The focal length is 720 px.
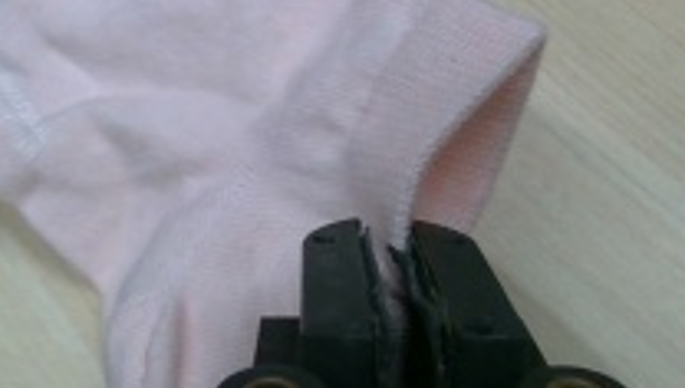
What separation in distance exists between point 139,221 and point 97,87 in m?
0.028

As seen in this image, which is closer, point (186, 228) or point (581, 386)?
point (581, 386)

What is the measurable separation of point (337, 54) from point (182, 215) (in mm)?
38

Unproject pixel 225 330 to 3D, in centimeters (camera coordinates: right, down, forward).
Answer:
(-1.7, 2.0, 10.5)

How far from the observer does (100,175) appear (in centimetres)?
12.7

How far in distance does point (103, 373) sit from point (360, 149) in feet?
0.208

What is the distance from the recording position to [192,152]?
0.403 ft

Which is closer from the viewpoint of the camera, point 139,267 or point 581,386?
point 581,386

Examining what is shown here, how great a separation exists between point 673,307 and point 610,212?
20 millimetres

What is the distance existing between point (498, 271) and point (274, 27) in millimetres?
61

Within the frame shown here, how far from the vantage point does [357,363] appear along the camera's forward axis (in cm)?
7.4

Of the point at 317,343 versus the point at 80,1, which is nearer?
the point at 317,343

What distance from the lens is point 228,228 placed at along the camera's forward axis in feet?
0.375

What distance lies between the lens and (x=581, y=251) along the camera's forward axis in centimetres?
13.3

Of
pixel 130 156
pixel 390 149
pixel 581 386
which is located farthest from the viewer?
pixel 130 156

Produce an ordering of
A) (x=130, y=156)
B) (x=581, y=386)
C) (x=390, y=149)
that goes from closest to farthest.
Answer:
1. (x=581, y=386)
2. (x=390, y=149)
3. (x=130, y=156)

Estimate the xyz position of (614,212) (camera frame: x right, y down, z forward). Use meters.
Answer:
(0.051, 0.004, 0.136)

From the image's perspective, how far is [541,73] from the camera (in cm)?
14.8

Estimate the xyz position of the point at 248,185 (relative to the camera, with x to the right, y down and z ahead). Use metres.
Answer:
(-0.016, -0.001, 0.119)

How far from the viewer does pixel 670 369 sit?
124 millimetres

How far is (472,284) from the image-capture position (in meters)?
0.082

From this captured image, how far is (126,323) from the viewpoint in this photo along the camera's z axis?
0.115m
